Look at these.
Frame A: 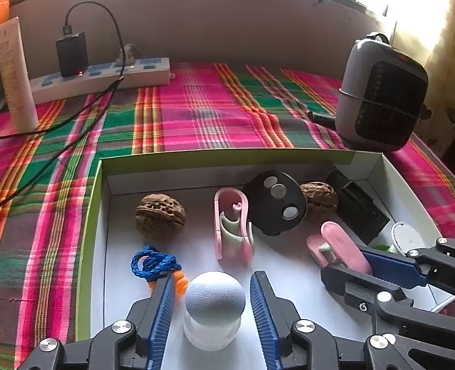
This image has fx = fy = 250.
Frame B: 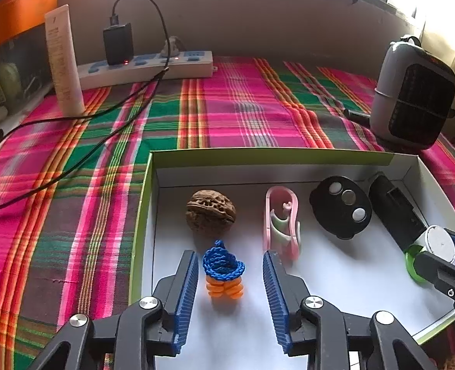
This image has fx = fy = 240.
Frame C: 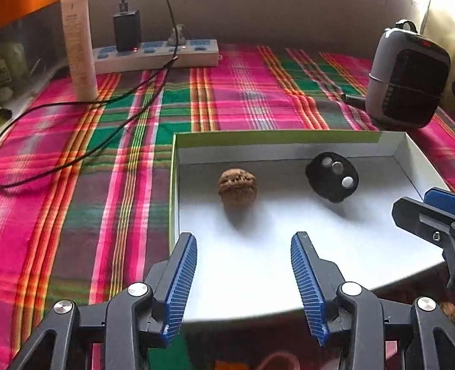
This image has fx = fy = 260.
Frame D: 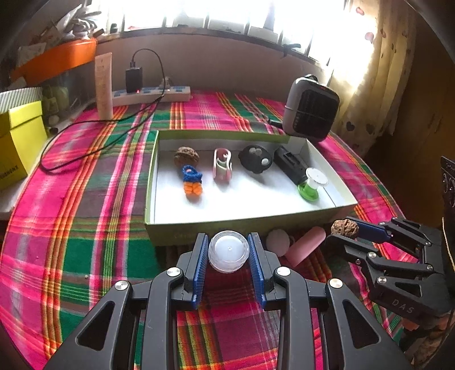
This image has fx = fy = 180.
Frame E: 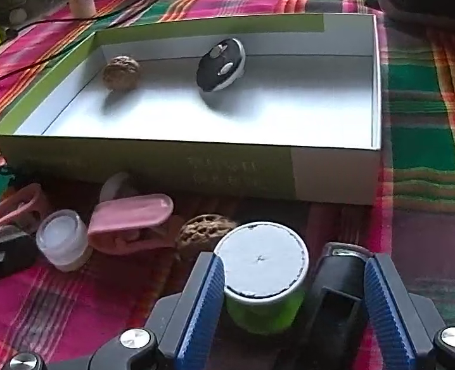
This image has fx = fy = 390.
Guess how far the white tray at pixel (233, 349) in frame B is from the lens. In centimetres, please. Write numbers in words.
ten centimetres
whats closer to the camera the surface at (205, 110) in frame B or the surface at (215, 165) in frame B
the surface at (215, 165) in frame B
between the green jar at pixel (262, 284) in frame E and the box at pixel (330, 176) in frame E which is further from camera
the box
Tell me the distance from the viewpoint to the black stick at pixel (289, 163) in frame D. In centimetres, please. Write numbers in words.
twenty-four centimetres
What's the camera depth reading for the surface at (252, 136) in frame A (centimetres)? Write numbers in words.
twenty-six centimetres
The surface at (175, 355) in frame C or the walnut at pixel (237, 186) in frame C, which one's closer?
the surface at (175, 355) in frame C
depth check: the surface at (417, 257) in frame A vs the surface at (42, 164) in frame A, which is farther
the surface at (42, 164) in frame A
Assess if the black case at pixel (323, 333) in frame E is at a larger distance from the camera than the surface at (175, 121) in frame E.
no
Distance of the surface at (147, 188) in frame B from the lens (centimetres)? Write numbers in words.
fourteen centimetres
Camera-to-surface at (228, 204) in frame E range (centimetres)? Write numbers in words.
twenty centimetres
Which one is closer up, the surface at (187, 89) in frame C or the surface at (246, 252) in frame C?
the surface at (246, 252) in frame C
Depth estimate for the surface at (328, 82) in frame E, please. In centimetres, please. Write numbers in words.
twenty-five centimetres
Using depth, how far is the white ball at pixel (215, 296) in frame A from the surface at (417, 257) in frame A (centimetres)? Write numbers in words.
thirteen centimetres
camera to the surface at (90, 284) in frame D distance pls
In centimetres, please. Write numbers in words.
ten centimetres
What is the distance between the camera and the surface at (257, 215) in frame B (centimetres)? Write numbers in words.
sixteen centimetres
